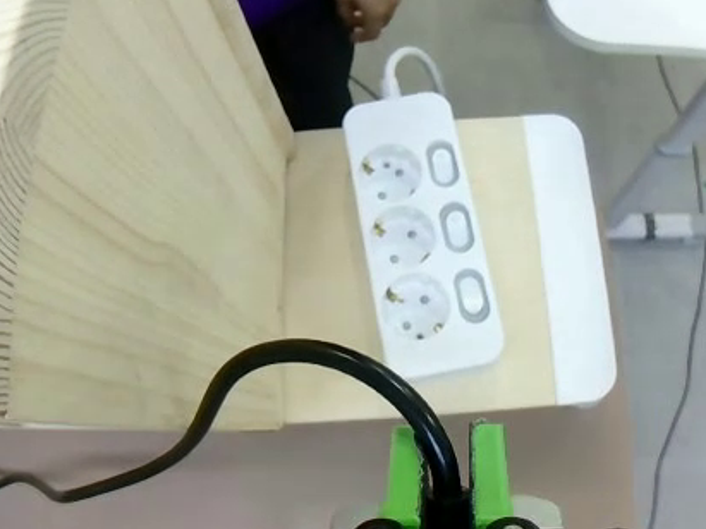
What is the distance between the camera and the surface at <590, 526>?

Roughly 38.3 cm.

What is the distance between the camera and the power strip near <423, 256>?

Roughly 35.4 cm.

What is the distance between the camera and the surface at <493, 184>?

Roughly 40.3 cm.

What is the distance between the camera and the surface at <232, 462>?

Roughly 42.3 cm.

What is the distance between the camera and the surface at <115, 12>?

Roughly 16.8 cm.

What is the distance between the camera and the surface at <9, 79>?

Roughly 12.0 cm.

